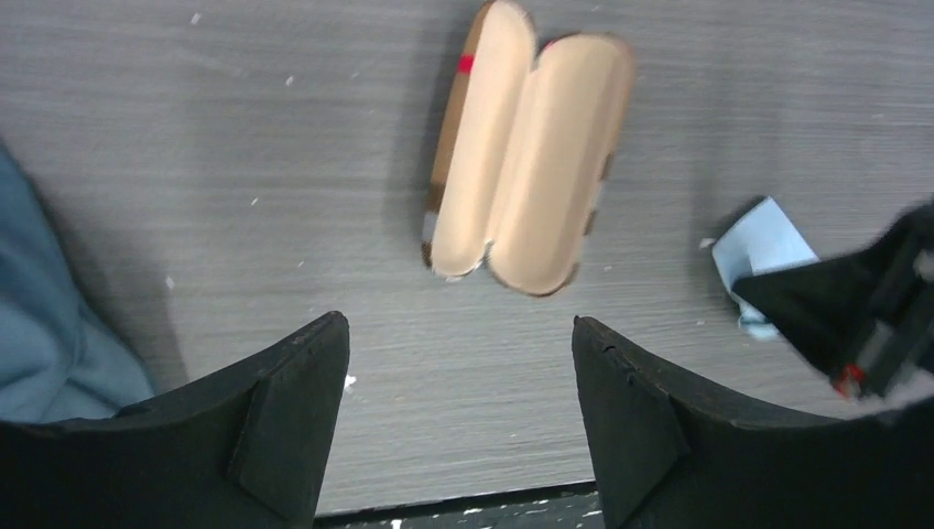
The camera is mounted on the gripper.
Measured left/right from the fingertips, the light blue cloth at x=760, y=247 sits 0.22 m to the right.
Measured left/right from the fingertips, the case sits 0.05 m to the right.
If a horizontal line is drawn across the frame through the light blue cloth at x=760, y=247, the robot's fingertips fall below it.
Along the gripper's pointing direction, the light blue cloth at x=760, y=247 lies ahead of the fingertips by 0.15 m.
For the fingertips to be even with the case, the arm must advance 0.19 m.
